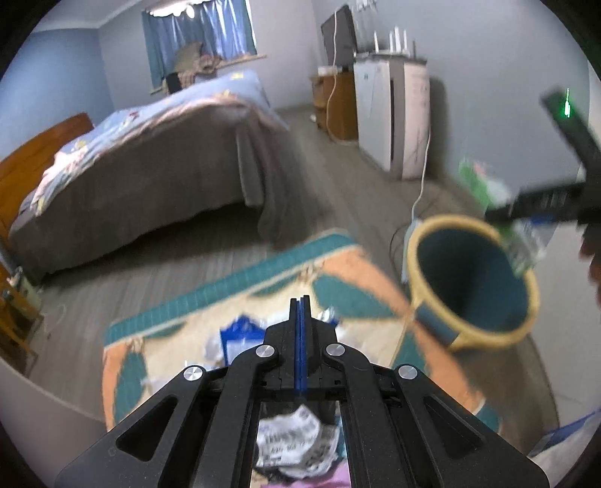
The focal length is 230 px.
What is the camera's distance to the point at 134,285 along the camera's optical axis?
729 mm

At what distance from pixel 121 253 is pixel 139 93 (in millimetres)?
2818

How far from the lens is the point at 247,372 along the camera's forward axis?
0.07 m

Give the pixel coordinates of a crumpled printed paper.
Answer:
(297,443)

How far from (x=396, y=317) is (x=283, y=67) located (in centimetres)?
319.6

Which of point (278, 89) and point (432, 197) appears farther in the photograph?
point (278, 89)

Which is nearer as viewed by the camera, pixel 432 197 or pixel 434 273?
pixel 434 273

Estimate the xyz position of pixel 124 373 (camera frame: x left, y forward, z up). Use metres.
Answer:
(0.290, 0.254, -0.207)

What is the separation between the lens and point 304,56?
2.24 m

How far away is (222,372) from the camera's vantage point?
70 millimetres

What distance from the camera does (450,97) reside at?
0.67 metres

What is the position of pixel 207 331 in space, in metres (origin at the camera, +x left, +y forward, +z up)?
(0.141, 0.313, -0.126)

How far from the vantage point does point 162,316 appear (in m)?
0.33

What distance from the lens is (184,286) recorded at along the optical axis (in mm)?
699

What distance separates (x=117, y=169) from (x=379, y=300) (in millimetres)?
903

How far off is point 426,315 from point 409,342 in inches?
1.57

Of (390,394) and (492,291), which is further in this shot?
(492,291)

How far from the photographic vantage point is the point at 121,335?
0.30 m
